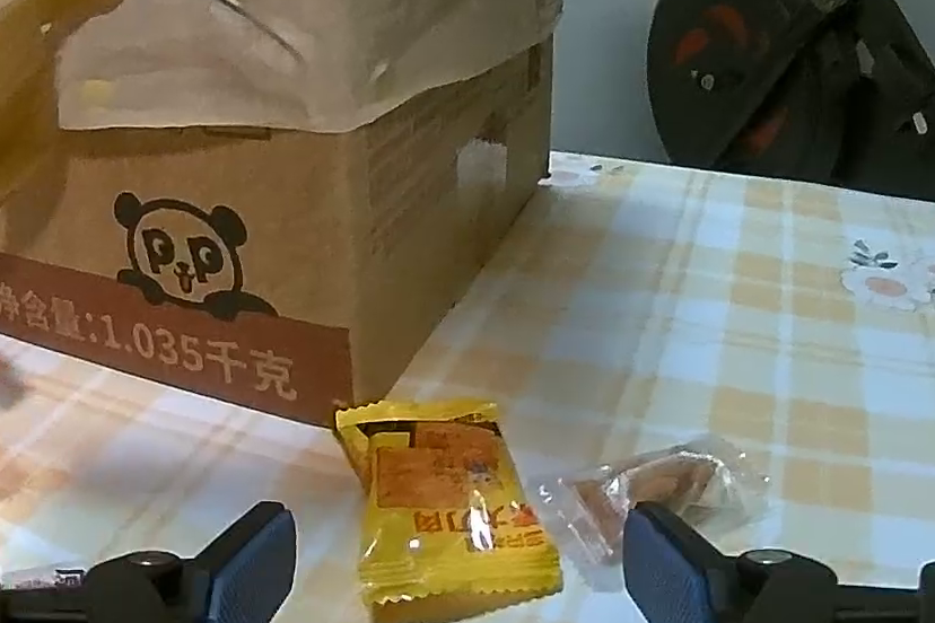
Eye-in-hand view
What's the yellow snack packet's width? A rough figure will do. Spell it out. (Use missing if it's out of view.)
=> four centimetres
Find the box and give the pixel. (Use missing if it's out of view.)
=> (195, 18)
Depth of the checked tablecloth at (918, 357) from the viewer? A rough figure will do. Spell it out. (Use missing if it's out of view.)
=> twenty-six centimetres
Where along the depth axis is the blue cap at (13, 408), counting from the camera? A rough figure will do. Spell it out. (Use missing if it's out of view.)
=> missing
